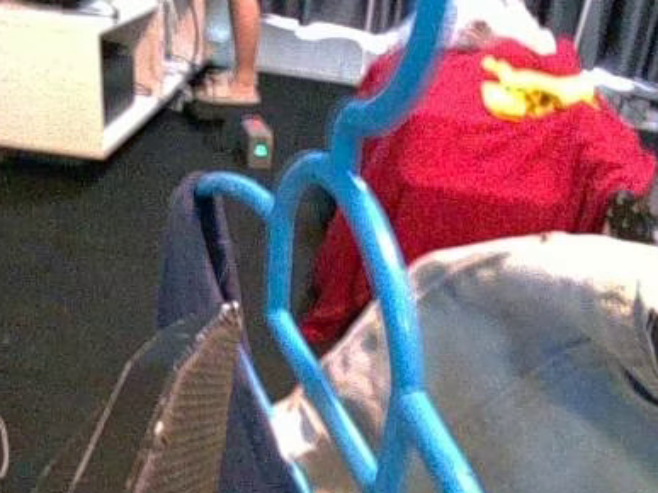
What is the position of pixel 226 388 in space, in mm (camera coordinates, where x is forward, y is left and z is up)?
(107, 16, -22)

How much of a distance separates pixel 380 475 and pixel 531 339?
7.4 cm

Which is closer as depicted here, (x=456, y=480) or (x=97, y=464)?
(x=97, y=464)

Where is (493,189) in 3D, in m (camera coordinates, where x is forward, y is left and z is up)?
(1.236, -0.302, 0.105)

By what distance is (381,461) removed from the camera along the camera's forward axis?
0.145m

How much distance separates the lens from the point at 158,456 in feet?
0.255

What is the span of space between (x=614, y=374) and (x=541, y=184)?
1.138 metres

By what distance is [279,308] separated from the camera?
0.633 ft

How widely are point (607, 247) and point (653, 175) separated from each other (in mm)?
1205

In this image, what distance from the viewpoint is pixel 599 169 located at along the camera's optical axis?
4.013 feet

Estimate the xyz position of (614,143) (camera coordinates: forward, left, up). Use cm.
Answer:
(128.0, -55.2, 20.0)

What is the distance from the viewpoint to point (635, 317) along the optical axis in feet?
0.567

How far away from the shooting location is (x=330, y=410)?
0.583 feet

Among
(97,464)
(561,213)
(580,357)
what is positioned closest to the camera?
(97,464)

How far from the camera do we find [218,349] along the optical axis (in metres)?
0.102

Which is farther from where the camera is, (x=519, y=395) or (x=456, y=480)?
(x=519, y=395)

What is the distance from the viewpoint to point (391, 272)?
0.133 meters

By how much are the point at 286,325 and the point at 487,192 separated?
3.557ft

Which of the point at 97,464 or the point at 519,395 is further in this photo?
the point at 519,395

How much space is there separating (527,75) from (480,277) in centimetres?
134.1

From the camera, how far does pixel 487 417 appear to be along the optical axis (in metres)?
0.208

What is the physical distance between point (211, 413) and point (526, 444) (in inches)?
5.14

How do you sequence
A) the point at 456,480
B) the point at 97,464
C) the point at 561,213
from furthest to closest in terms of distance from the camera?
the point at 561,213, the point at 456,480, the point at 97,464
